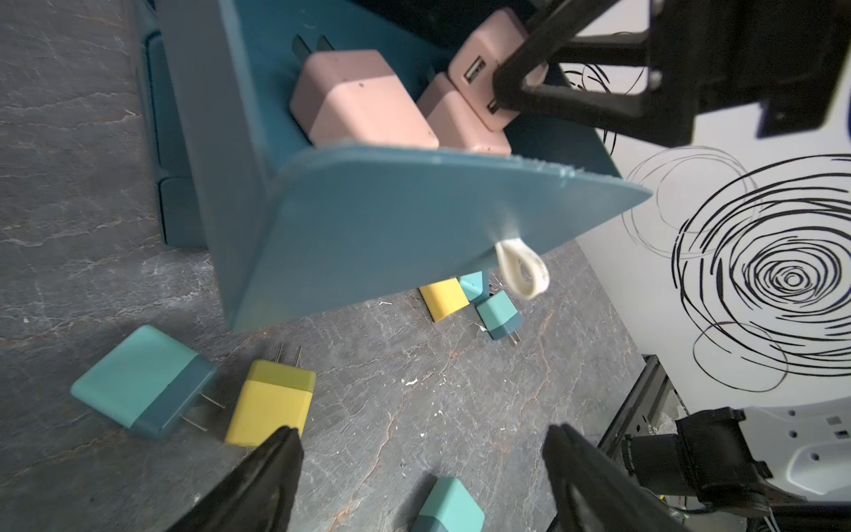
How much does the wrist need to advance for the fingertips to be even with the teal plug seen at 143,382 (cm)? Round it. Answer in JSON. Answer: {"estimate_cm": 5}
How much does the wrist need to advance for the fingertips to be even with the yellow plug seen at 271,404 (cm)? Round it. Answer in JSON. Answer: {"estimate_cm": 7}
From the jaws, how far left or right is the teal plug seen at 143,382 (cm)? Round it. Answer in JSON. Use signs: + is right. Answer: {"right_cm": -14}
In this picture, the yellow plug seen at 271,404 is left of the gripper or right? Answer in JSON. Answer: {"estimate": "left"}
